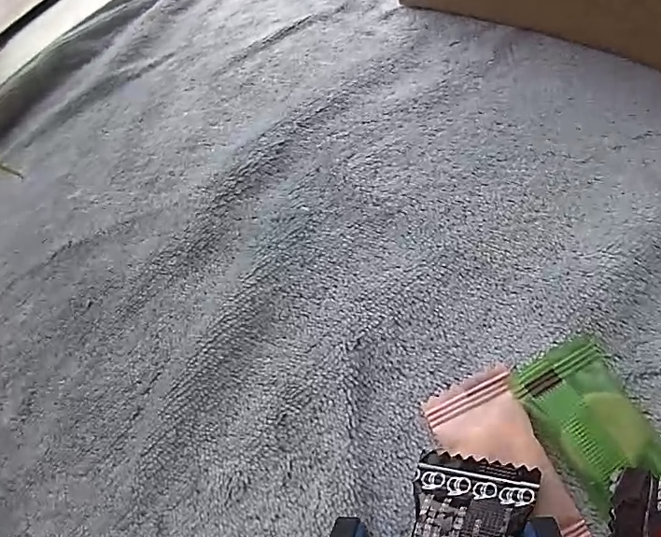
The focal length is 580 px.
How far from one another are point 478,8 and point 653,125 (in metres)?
0.088

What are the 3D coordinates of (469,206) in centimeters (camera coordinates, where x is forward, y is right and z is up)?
(16.6, 4.0, 1.9)

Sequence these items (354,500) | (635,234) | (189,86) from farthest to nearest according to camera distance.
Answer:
(189,86), (635,234), (354,500)

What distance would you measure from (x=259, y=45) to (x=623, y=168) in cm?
16.0

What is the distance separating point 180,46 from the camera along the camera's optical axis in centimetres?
25.9

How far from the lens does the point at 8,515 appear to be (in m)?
0.147

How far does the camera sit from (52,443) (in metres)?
0.157

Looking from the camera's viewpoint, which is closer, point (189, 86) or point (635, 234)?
point (635, 234)

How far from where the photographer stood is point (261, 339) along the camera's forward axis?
15.8 centimetres

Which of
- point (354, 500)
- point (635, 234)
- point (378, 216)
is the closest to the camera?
point (354, 500)

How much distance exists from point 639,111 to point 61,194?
0.725 ft

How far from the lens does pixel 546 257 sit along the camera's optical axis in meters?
0.151

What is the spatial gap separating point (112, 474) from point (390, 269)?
0.097 m

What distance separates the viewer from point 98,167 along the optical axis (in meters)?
0.221

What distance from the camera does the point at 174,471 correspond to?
142mm

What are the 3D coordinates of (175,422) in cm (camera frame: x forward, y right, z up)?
(14.8, -4.3, -3.9)

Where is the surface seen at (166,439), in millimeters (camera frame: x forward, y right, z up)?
(146, -45, -44)

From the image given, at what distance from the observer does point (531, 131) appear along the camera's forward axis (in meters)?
0.179

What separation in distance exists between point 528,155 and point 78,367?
0.156m

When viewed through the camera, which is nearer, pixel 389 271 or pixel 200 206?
pixel 389 271

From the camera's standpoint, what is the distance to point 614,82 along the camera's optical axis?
18.6cm

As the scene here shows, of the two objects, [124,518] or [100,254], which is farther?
[100,254]

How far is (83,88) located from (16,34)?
0.100 metres
